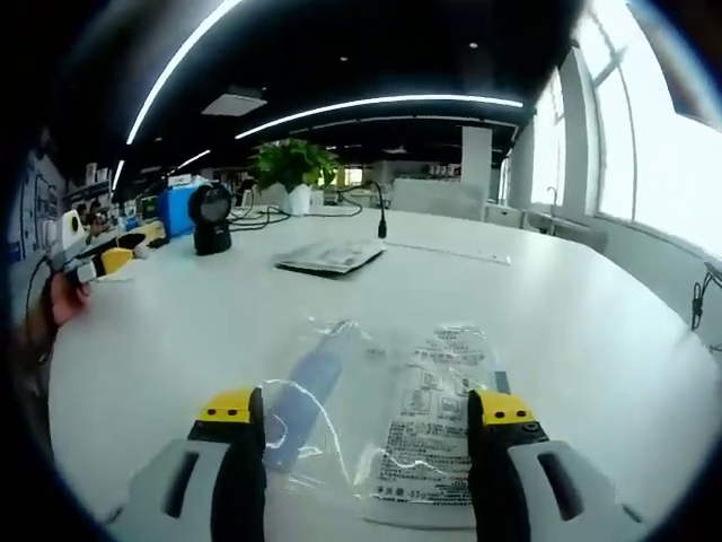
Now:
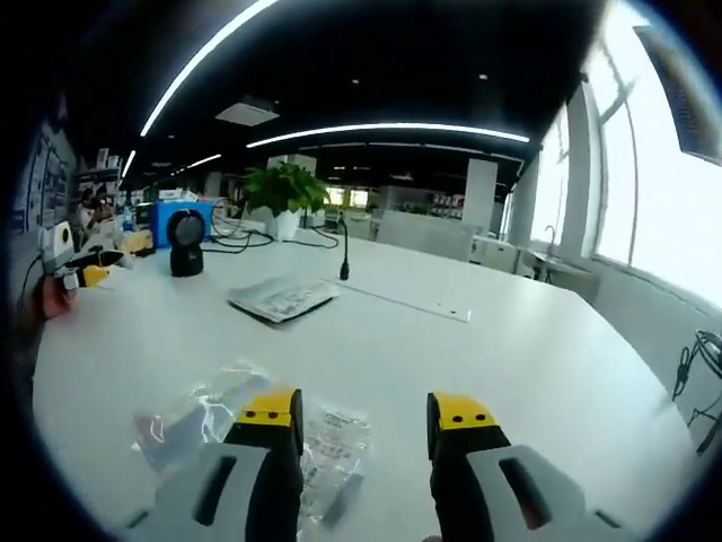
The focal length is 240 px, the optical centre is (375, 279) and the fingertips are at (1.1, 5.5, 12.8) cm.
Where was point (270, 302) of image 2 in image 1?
[325, 257]
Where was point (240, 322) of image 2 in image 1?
[299, 280]
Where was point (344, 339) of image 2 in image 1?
[414, 281]
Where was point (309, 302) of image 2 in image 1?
[366, 254]
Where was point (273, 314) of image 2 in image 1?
[337, 266]
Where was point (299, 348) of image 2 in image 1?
[376, 292]
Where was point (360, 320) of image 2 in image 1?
[418, 266]
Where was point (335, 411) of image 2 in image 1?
[444, 327]
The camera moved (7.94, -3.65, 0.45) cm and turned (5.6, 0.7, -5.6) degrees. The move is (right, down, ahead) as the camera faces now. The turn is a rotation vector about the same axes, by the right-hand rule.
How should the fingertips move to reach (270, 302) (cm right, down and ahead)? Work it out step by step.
In image 1: (325, 257)
Lens distortion: too large to triangulate
Estimated depth ~ 31.5 cm
Right of the camera ~ -14.9 cm
Down from the camera ~ 3.2 cm
From the fingertips = (right, down, depth) - fingertips = (-14.9, 3.2, 31.5) - (1.1, 5.5, 12.8) = (-16.0, -2.3, 18.7) cm
Between the fingers? no
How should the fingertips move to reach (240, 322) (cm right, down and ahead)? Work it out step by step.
In image 1: (299, 280)
Lens distortion: too large to triangulate
Estimated depth ~ 27.1 cm
Right of the camera ~ -17.4 cm
Down from the camera ~ 5.6 cm
From the fingertips = (right, down, depth) - fingertips = (-17.4, 5.6, 27.1) - (1.1, 5.5, 12.8) = (-18.5, 0.1, 14.3) cm
Between the fingers? no
